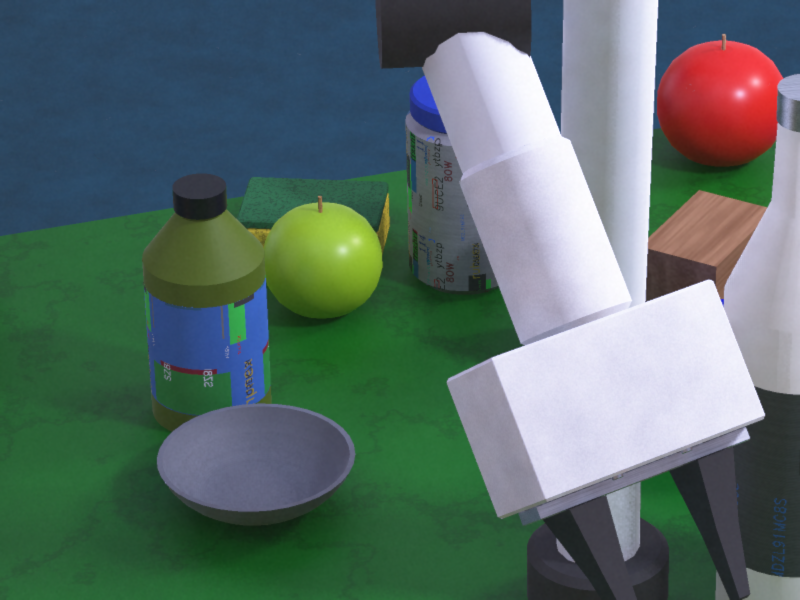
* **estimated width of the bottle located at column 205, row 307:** 0.07 m.
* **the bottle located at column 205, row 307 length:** 0.13 m.
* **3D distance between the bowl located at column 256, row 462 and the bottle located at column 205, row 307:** 0.09 m.
